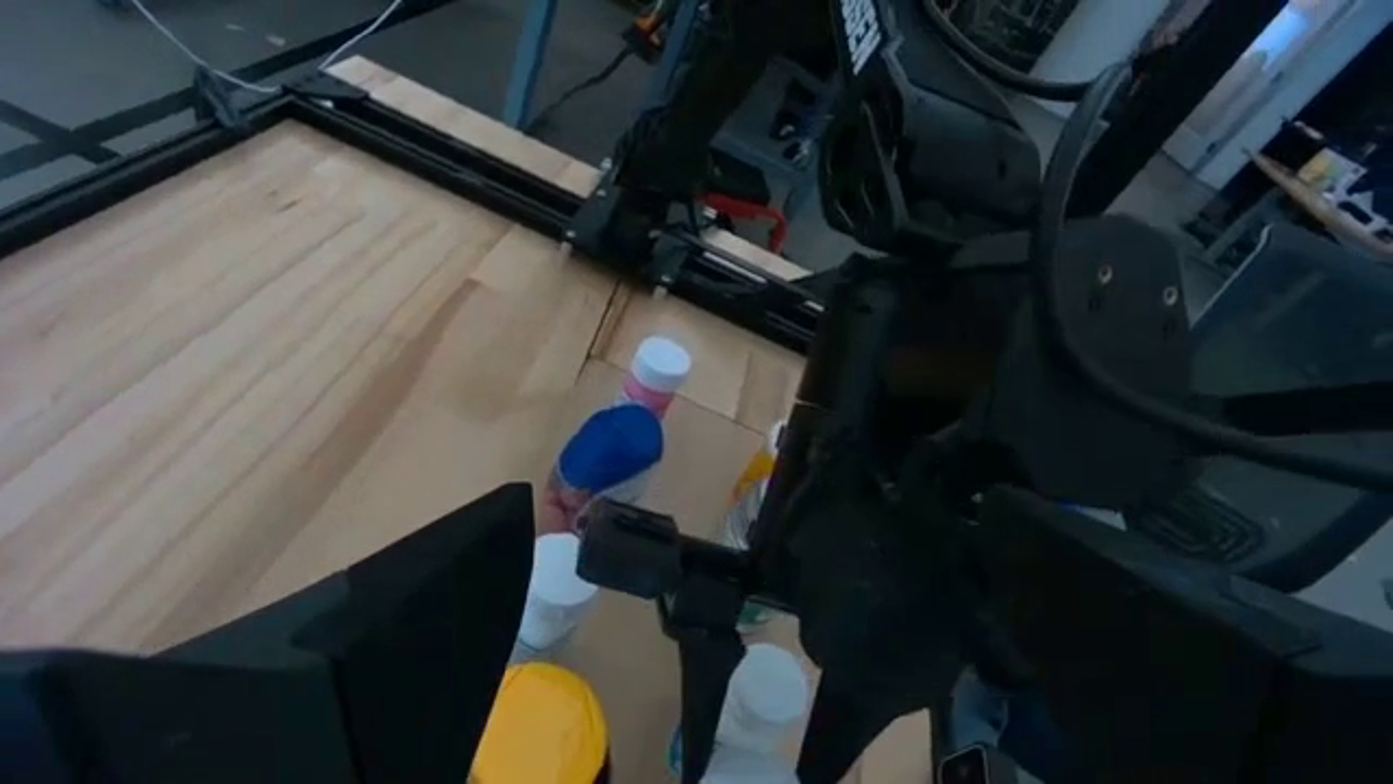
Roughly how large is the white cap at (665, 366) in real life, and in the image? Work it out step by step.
True size ~ 3.7 cm
Edge pixels: (636, 352), (685, 376)
Size in the image = sqrt((685 - 636)**2 + (376 - 352)**2) = 55 px
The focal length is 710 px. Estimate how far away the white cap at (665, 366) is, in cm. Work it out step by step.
Distance from the camera = focal length * true size / size in the image = 710 * 3.7 / 55 = 47.8 cm
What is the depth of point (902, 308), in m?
0.244
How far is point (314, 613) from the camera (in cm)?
6.4
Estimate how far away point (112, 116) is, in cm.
193.8
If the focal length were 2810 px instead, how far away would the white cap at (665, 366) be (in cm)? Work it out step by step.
Distance from the camera = focal length * true size / size in the image = 2810 * 3.7 / 55 = 189.0 cm
